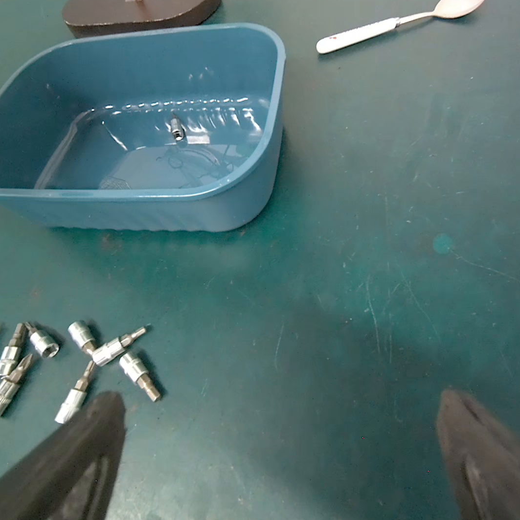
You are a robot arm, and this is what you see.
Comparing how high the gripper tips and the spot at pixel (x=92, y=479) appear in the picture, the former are higher.
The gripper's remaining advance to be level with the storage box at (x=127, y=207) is 140 millimetres.
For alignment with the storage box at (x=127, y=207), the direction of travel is left.
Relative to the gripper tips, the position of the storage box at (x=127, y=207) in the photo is higher.
